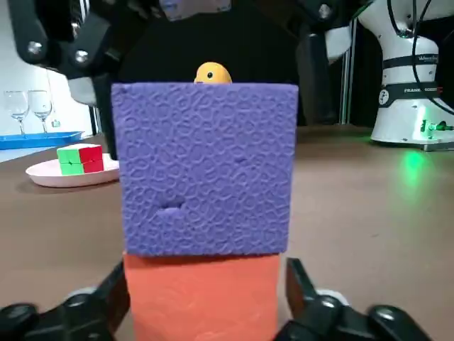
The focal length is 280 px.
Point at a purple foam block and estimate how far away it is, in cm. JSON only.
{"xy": [206, 166], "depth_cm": 9.6}
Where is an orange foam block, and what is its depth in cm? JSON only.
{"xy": [203, 298], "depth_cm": 10.8}
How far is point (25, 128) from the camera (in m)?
1.071
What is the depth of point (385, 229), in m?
0.252
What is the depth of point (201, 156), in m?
0.095
